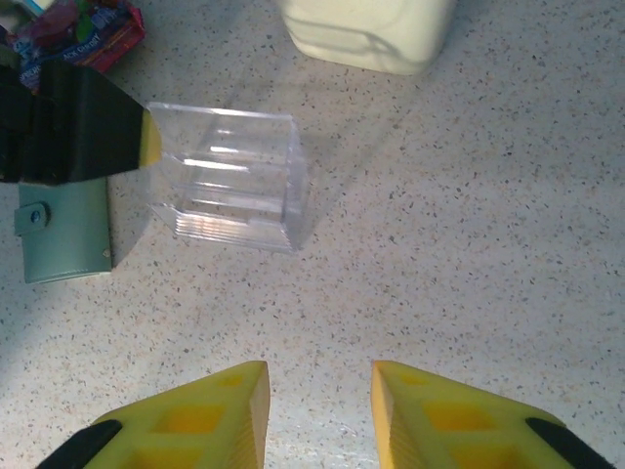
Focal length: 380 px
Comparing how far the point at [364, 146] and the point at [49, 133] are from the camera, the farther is the point at [364, 146].
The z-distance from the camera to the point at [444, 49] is 28.5 cm.
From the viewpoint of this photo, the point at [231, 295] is 29.8 cm away.
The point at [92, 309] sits 31.8 cm from the camera.
